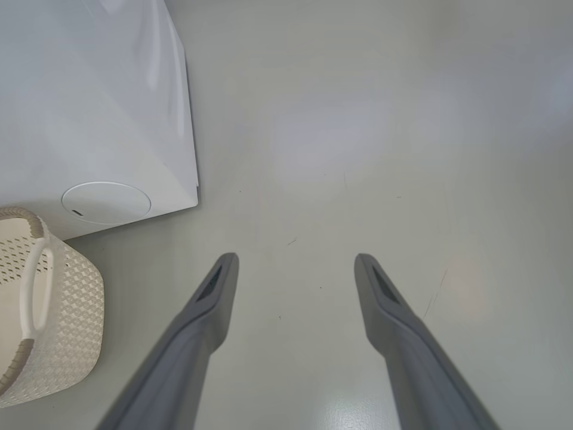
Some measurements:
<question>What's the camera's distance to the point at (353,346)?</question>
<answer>32.6 cm</answer>
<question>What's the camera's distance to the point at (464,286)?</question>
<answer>33.9 cm</answer>
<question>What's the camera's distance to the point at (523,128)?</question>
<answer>42.6 cm</answer>
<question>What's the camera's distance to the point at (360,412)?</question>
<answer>29.5 cm</answer>
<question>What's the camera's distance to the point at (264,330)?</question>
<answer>35.0 cm</answer>
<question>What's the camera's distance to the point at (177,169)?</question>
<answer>37.8 cm</answer>
